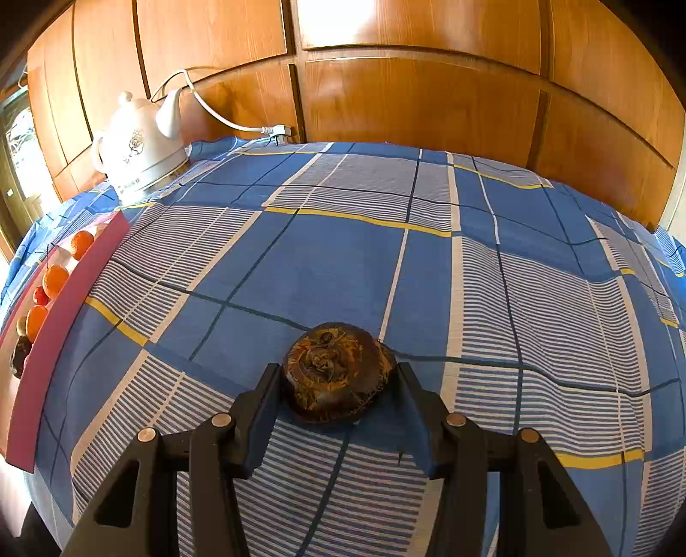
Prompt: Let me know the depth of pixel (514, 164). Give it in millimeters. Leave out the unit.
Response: 309

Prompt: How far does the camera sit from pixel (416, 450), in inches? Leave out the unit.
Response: 3.0

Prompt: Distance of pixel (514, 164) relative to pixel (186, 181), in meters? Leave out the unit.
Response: 0.502

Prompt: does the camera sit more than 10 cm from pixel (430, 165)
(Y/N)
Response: Y

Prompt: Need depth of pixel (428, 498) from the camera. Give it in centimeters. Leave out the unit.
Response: 7.8

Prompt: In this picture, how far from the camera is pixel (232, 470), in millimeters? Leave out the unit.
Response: 60

